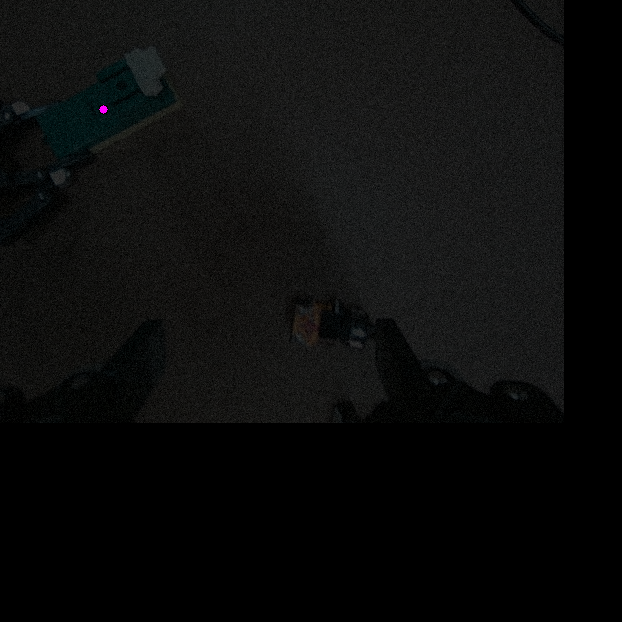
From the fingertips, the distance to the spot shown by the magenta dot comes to 0.260m.
